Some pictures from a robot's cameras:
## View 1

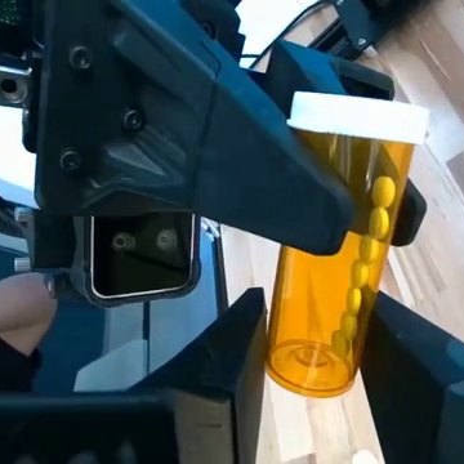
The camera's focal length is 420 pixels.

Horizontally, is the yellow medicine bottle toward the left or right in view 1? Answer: right
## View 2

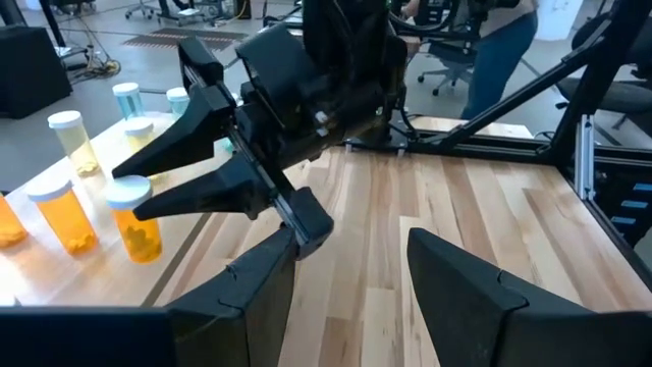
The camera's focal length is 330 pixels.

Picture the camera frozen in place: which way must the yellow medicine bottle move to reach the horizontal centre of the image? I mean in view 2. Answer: right
